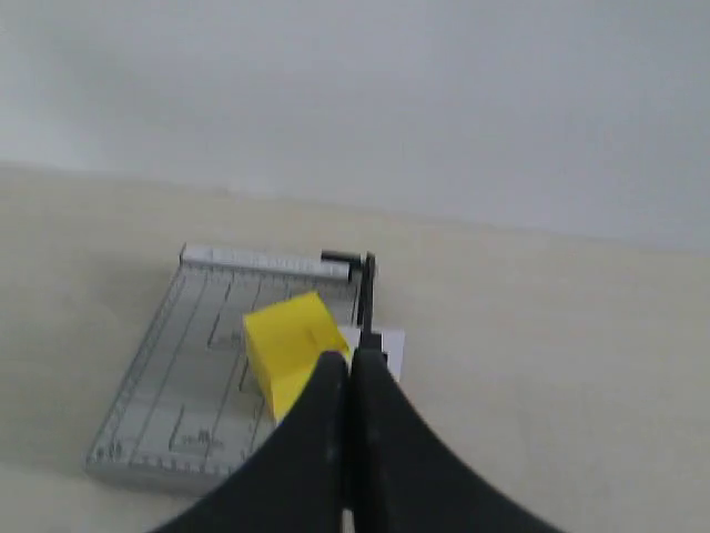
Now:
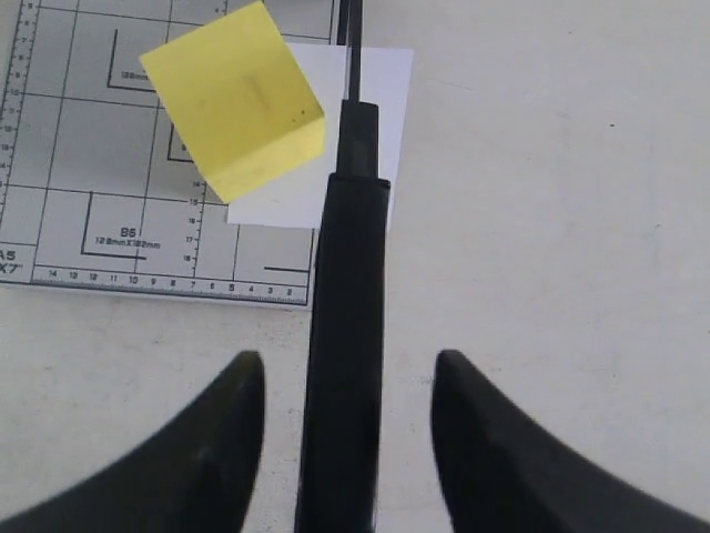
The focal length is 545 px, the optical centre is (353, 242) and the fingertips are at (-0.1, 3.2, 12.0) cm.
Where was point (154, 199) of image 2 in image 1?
[226, 414]
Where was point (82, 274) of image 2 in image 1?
[166, 461]
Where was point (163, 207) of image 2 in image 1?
[231, 419]
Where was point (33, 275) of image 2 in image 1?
[131, 460]
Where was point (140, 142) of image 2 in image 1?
[222, 378]
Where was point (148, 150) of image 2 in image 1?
[227, 383]
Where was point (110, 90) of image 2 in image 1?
[208, 349]
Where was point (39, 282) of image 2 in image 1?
[134, 464]
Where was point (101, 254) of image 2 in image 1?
[182, 449]
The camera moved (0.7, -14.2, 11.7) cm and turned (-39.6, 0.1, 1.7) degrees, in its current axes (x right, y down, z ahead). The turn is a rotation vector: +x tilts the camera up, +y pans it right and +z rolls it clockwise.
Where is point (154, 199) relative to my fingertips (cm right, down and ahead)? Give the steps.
Same point in image 1: (226, 414)
Lens distortion: small
Corrected for the turn = (226, 414) rotated by (39.6, -0.1, -1.7) degrees = (221, 25)
Parallax in y = 25 - 199 = -174 px
Pixels from centre = 25 - 242 = -217 px
Depth = (focal length * move down - pixels from centre * move ahead) / parallax = (545 * (-14.2) - (-217) * 11.7) / (-174) = (-7739 - (-2538.9)) / (-174) = -5200.1 / (-174) = 29.9 cm
Right of the camera = (x - centre x) * depth / focal length = (154 - 353) * 29.9 / 545 = -10.9 cm
Down from the camera = (y - centre y) * depth / focal length = (199 - 242) * 29.9 / 545 = -2.4 cm
From the fingertips = (right, down, depth) - fingertips = (-10.9, -2.4, 29.9) - (-0.1, 3.2, 12.0) = (-10.8, -5.6, 17.9) cm
Would the fingertips close on that exact spot? no
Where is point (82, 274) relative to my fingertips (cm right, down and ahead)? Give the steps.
Same point in image 1: (166, 461)
Lens distortion: small
Corrected for the turn = (166, 461) rotated by (39.6, -0.1, -1.7) degrees = (171, 74)
Parallax in y = 74 - 274 = -200 px
Pixels from centre = 74 - 242 = -168 px
Depth = (focal length * move down - pixels from centre * move ahead) / parallax = (545 * (-14.2) - (-168) * 11.7) / (-200) = (-7739 - (-1965.6)) / (-200) = -5773.4 / (-200) = 28.9 cm
Right of the camera ≈ -14.2 cm
Down from the camera ≈ 1.7 cm
From the fingertips = (right, down, depth) - fingertips = (-14.2, 1.7, 28.9) - (-0.1, 3.2, 12.0) = (-14.1, -1.5, 16.9) cm
Would the fingertips close on that exact spot? no
